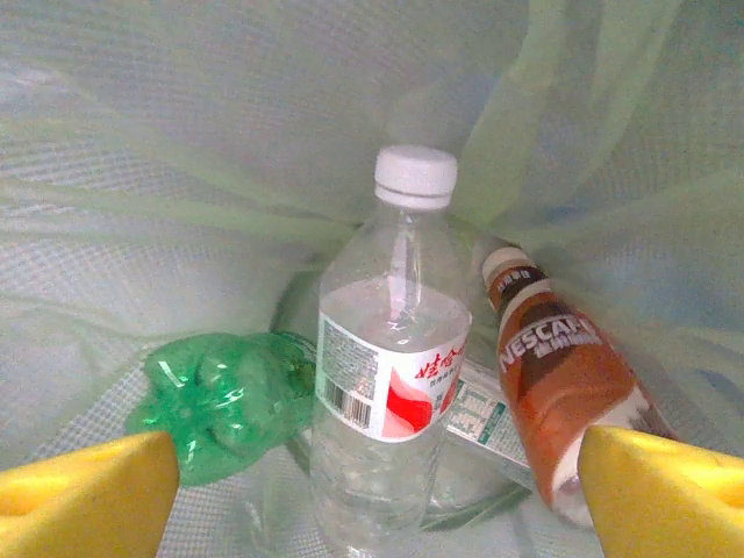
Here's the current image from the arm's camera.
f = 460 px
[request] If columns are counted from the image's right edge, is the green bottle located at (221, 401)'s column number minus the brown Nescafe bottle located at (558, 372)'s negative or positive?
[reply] Positive
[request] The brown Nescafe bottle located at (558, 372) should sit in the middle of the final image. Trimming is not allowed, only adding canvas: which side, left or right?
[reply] Right
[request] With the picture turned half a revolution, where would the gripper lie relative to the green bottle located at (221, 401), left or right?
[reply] Left
